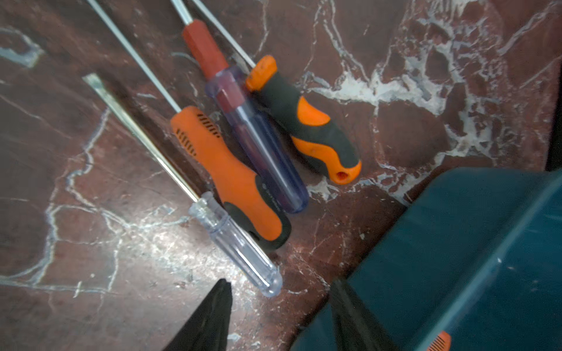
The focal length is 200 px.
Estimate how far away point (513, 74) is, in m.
0.17
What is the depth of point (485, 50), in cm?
15.4
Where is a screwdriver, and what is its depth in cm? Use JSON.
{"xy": [325, 146], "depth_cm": 10.5}
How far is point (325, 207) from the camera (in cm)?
14.0
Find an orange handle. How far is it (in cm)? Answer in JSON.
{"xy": [250, 205], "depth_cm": 9.9}
